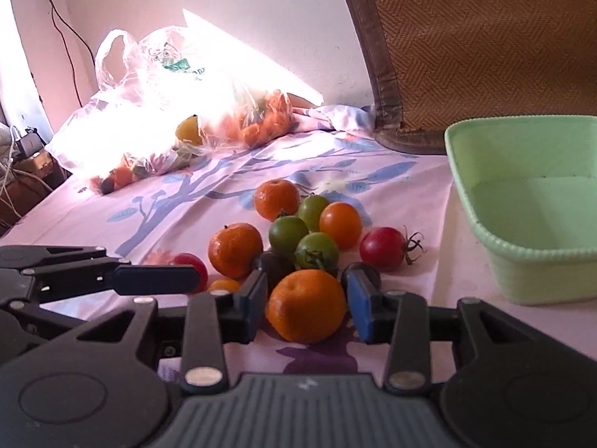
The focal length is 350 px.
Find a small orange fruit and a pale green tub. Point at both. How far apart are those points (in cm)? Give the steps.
Small orange fruit: pixel (306, 308), depth ≈ 16.1 cm
Pale green tub: pixel (573, 205), depth ≈ 20.1 cm
Offset in the image plane ≈ 20.7 cm
Depth offset = 20.1 - 16.1 = 4.0 cm
Distance = √(offset in the image plane² + depth offset²) = √(20.7² + 4.0²) = 21.1 cm
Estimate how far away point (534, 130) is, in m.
0.233
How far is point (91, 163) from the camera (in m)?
0.451
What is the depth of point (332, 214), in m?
0.227
